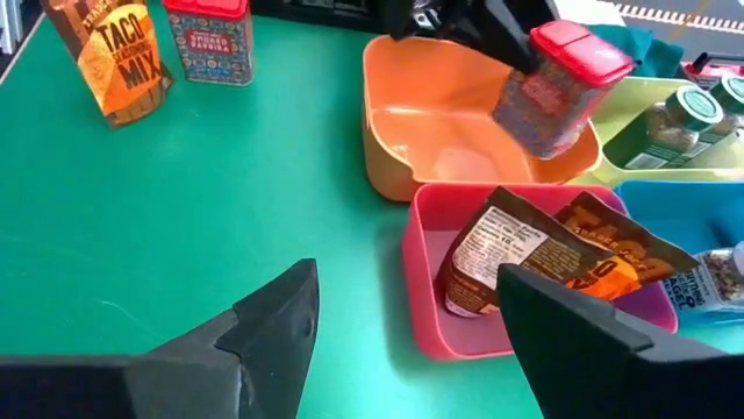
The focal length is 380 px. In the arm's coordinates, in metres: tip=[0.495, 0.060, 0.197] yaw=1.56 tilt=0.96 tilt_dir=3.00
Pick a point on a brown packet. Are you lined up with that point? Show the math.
Brown packet: pixel (546, 262)
Spot straight below the gripper: (342, 385)
Gap right in the image: about 0.118 m
Gap up in the image: about 0.062 m
Image right, in the arm's axes = (cos(yaw), sin(yaw)) = (cos(1.56), sin(1.56)) = (0.011, 1.000)
Image up, in the arm's axes = (-sin(yaw), cos(yaw)) = (-1.000, 0.011)
Move = gap right * image right + gap up * image up = 0.118 * (0.011, 1.000) + 0.062 * (-1.000, 0.011) = (-0.061, 0.119) m
Goal = tip + move = (0.495, 0.060) + (-0.061, 0.119) = (0.434, 0.179) m
Length of the move = sqrt((-0.061)^2 + 0.119^2) = 0.134 m
Lined up (within 0.02 m)? 0.134 >= 0.02, so no
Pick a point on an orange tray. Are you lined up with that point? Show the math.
Orange tray: pixel (465, 116)
Spot straight below the gripper: (342, 385)
Gap right in the image: about 0.118 m
Gap up in the image: about 0.273 m
Image right, in the arm's axes = (cos(yaw), sin(yaw)) = (cos(1.56), sin(1.56)) = (0.011, 1.000)
Image up, in the arm's axes = (-sin(yaw), cos(yaw)) = (-1.000, 0.011)
Move = gap right * image right + gap up * image up = 0.118 * (0.011, 1.000) + 0.273 * (-1.000, 0.011) = (-0.272, 0.121) m
Goal = tip + move = (0.495, 0.060) + (-0.272, 0.121) = (0.223, 0.181) m
Length of the move = sqrt((-0.272)^2 + 0.121^2) = 0.298 m
Lined up (within 0.02 m)? 0.298 >= 0.02, so no
